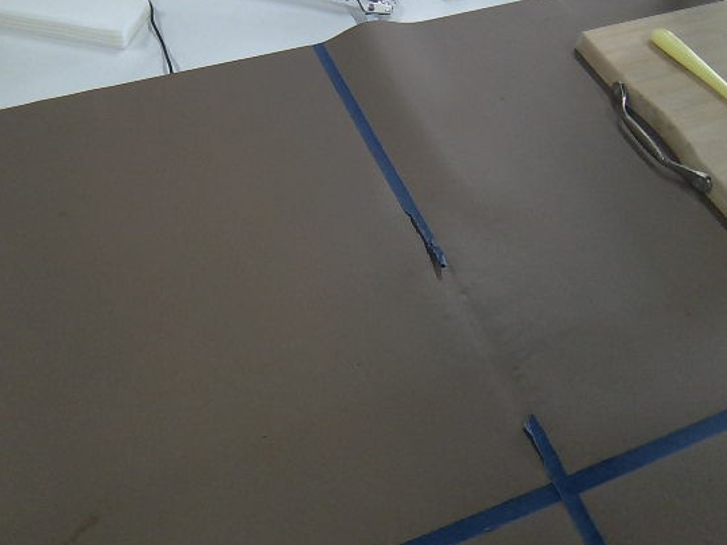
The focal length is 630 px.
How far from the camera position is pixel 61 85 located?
0.641 m

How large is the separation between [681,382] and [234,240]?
292 millimetres

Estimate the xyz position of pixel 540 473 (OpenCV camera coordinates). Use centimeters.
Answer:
(9.6, 10.9, 34.7)

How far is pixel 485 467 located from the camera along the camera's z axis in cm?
34.7

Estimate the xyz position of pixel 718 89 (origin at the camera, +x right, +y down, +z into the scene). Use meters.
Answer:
(0.281, -0.146, 0.503)

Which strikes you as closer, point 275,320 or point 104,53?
point 275,320

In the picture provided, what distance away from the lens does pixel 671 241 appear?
441mm

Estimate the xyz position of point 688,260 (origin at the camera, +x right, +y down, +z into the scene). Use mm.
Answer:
(221, -8, 433)

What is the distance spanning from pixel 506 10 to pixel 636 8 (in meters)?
0.122

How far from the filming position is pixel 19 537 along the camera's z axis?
31.1 cm

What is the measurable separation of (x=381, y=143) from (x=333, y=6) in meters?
0.352

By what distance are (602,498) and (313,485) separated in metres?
0.154

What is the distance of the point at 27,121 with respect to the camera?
0.467m

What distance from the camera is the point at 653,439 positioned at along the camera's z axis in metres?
0.362

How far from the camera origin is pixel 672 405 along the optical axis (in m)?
0.374

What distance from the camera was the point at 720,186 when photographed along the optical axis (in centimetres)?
45.3

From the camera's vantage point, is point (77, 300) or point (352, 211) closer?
point (77, 300)

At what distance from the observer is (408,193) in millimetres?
452

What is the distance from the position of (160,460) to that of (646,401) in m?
0.278

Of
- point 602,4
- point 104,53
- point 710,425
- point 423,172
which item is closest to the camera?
point 710,425

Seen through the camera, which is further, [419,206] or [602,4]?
[602,4]

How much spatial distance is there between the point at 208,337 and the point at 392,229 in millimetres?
144

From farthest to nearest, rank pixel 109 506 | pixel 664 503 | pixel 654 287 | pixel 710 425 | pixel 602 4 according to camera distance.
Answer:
pixel 602 4 > pixel 654 287 > pixel 710 425 > pixel 664 503 > pixel 109 506
